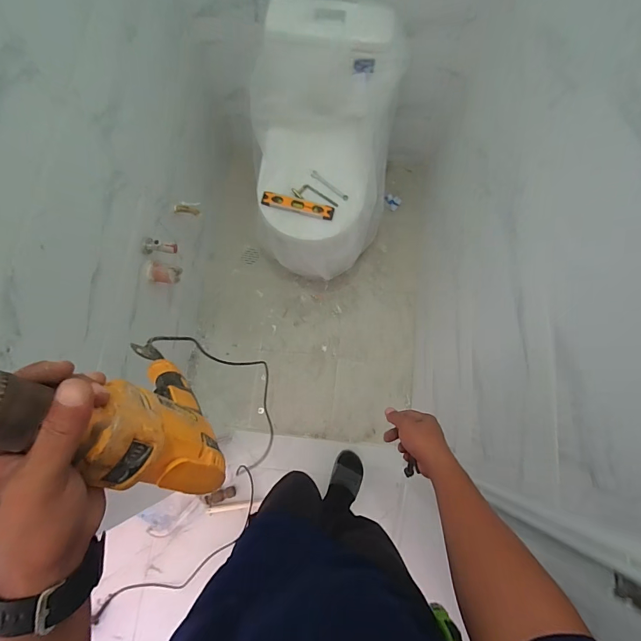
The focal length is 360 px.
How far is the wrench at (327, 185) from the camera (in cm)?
112.5
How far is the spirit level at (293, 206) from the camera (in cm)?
110.6
